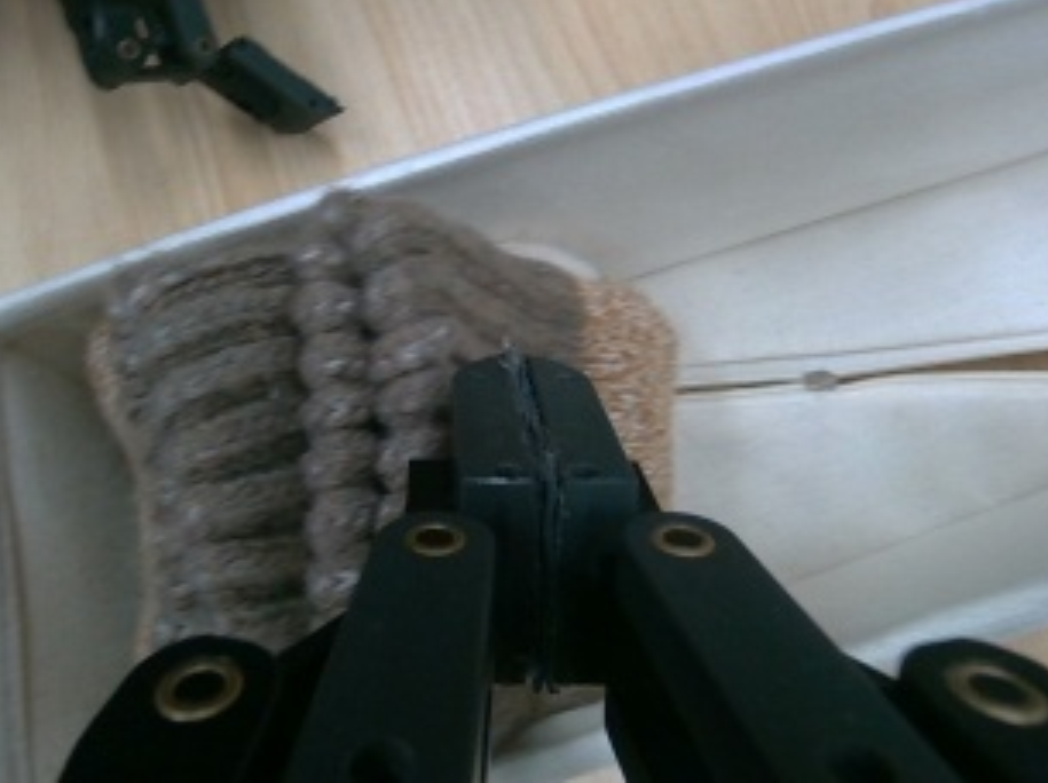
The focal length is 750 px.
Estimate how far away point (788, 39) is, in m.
0.26
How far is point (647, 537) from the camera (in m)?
0.07
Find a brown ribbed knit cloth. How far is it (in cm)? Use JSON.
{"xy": [280, 358], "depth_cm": 12.6}
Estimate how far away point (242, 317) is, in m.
0.13
